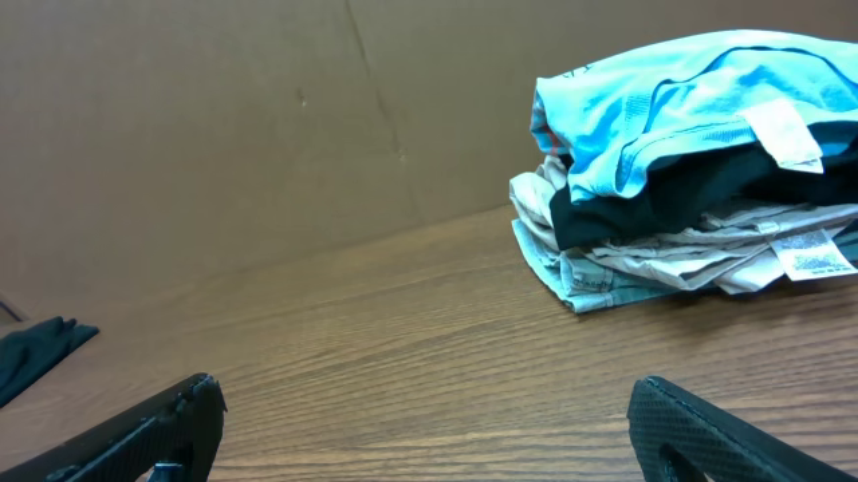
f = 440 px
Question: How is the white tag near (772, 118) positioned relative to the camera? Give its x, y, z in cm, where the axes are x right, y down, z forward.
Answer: (22.6, -7.8, 28.0)

